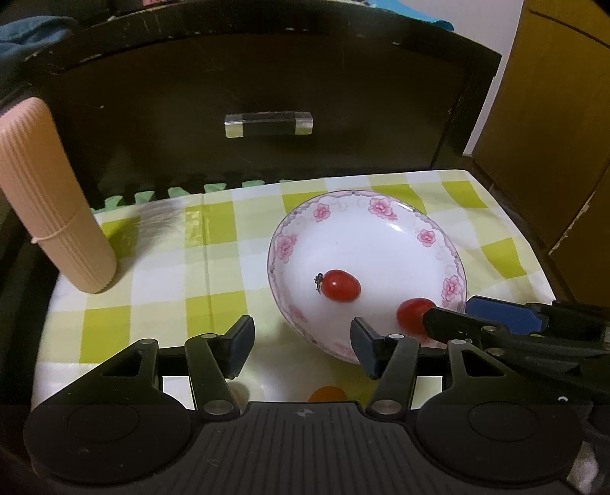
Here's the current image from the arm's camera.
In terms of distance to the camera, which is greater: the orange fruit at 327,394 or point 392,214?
point 392,214

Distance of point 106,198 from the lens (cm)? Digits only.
30.0

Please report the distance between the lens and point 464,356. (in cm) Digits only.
8.2

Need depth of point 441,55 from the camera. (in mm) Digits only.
227

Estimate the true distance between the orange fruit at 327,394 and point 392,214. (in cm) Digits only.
19.5

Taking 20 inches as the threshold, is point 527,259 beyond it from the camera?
no

